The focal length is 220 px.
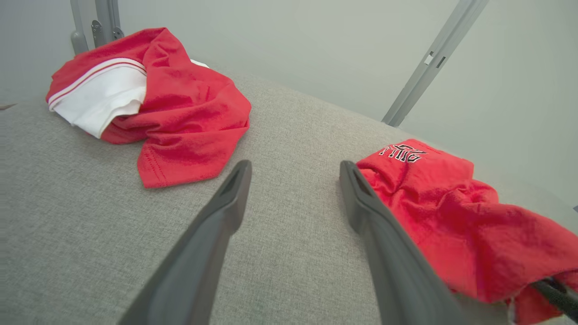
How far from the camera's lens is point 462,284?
6.92 inches

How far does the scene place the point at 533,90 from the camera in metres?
0.656

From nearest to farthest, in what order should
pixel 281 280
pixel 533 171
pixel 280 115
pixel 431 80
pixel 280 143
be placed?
pixel 281 280 → pixel 280 143 → pixel 280 115 → pixel 431 80 → pixel 533 171

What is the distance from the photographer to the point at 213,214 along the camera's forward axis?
0.073 meters

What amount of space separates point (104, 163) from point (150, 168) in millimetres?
44

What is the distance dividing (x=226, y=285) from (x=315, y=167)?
16.0 centimetres

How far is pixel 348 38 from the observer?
2.143 ft

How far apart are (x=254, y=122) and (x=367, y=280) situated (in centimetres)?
23.0

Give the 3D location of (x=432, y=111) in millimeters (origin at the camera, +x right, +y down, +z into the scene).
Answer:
(494, -151, 750)

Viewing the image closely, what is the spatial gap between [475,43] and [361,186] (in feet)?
2.636

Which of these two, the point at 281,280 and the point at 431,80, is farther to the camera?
the point at 431,80

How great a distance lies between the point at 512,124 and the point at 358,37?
62.1 cm

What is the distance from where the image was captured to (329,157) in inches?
11.77

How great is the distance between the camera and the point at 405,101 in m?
0.743

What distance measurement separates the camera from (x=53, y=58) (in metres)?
0.561

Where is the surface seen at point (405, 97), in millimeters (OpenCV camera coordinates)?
(389, -192, 735)

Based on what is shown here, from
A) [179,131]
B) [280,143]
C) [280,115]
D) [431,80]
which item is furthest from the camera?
[431,80]

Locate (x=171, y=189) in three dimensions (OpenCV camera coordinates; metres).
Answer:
(-0.109, 0.032, 0.201)

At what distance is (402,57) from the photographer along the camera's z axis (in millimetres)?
661

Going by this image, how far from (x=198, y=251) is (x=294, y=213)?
0.164 m

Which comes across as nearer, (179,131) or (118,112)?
(118,112)

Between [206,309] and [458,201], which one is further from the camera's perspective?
[458,201]

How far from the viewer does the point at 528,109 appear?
69.0cm
